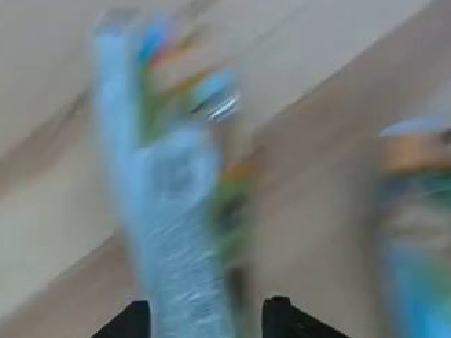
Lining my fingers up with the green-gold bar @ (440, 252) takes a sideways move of 7.7 centimetres to the right.
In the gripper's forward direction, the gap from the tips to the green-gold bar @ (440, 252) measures 3.2 centimetres.
